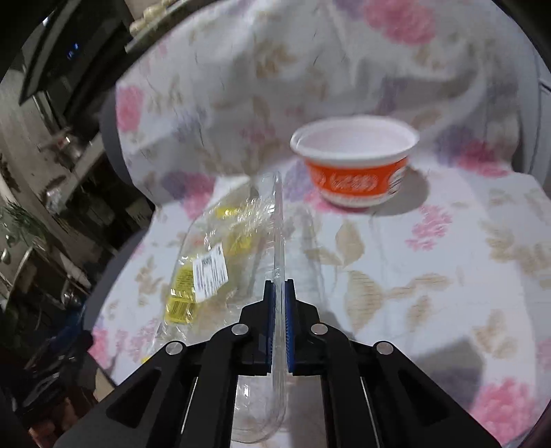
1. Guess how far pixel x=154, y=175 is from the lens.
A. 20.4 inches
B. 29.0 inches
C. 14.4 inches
C.
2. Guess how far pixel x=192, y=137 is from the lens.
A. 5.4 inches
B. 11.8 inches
B.
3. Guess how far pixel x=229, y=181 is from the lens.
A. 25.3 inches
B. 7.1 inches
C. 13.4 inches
C.
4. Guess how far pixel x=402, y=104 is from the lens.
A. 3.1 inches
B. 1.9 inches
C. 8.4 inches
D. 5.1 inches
C.
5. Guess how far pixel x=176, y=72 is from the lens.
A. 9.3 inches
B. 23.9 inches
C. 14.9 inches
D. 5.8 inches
A.
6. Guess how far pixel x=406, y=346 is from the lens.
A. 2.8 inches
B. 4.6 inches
B.
